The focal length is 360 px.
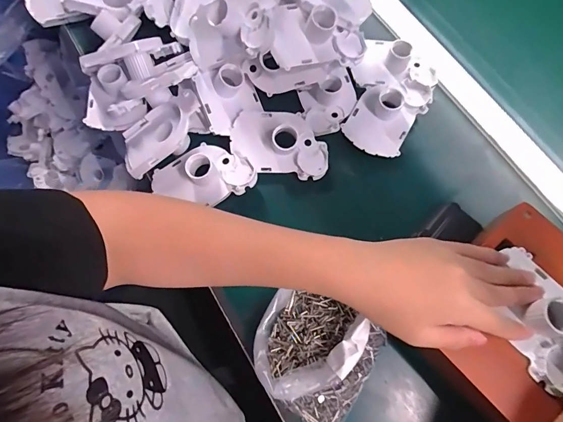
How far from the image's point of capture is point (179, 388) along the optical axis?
300 millimetres

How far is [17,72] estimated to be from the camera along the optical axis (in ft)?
2.60

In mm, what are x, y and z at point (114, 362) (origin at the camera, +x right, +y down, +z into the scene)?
(-108, 98, 235)

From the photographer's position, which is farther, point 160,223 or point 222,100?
point 222,100

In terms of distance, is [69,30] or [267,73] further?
[69,30]

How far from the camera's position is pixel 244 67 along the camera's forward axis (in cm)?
38.5

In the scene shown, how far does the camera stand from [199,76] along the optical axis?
385 millimetres

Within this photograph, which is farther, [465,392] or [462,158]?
[462,158]

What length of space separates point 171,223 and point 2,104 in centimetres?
79.0

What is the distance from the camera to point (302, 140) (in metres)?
0.39

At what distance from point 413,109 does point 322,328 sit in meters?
0.26

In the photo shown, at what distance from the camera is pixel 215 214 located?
298 millimetres

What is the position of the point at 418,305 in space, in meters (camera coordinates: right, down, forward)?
(0.092, 0.063, 0.244)

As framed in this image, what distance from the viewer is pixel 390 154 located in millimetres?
395

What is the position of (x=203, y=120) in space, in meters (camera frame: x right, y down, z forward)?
(-0.085, -0.098, 0.395)

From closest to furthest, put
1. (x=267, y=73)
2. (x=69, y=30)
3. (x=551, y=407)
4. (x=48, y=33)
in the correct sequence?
(x=551, y=407)
(x=267, y=73)
(x=69, y=30)
(x=48, y=33)

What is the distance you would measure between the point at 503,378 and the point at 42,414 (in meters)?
0.30

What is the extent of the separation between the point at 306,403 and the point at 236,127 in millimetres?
274

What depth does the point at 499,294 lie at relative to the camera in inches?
10.87

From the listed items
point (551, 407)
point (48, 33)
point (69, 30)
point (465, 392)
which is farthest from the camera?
point (48, 33)

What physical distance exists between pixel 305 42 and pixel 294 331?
0.928 feet

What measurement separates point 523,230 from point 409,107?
173 millimetres

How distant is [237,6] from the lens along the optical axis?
13.46 inches
